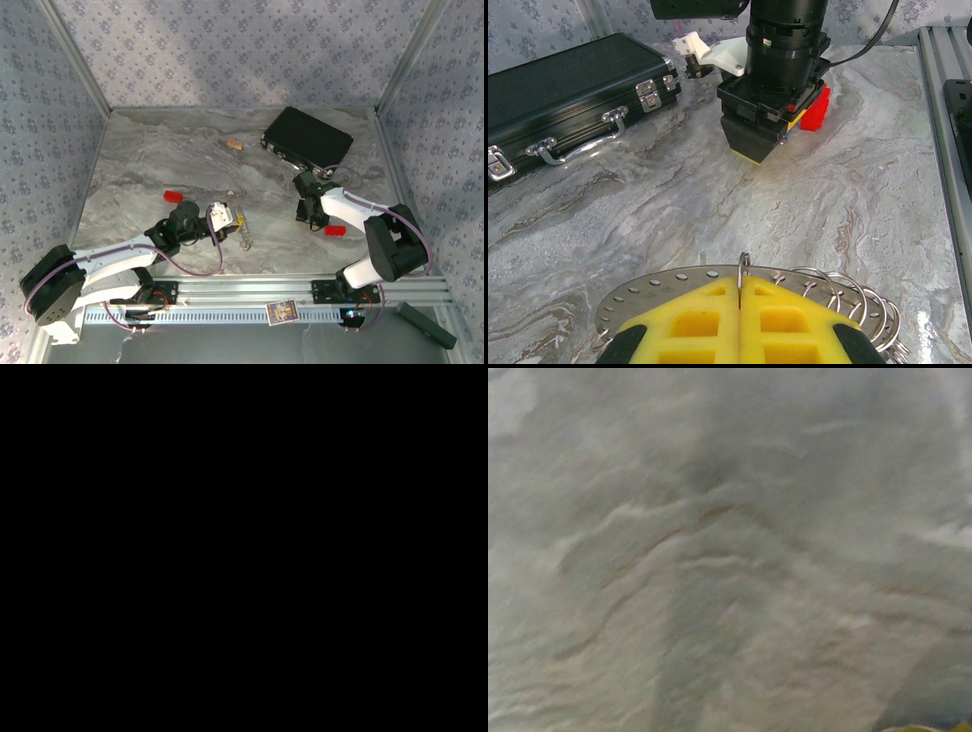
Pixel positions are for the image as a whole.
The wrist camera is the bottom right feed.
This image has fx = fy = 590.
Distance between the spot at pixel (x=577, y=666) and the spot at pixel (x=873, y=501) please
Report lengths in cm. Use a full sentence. As the crow flies, the spot at pixel (x=577, y=666) to the spot at pixel (x=873, y=501) is 5.1 cm.
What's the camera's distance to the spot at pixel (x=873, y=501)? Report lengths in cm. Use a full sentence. The spot at pixel (x=873, y=501) is at a depth of 8.5 cm.
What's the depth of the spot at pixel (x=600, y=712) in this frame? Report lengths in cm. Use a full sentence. The z-distance from the camera to the spot at pixel (x=600, y=712) is 9.2 cm.
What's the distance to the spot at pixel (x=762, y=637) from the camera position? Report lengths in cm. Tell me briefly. The spot at pixel (x=762, y=637) sits 8.9 cm from the camera.
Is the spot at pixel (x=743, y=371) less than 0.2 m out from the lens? Yep.
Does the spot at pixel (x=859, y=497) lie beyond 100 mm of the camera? Nope.
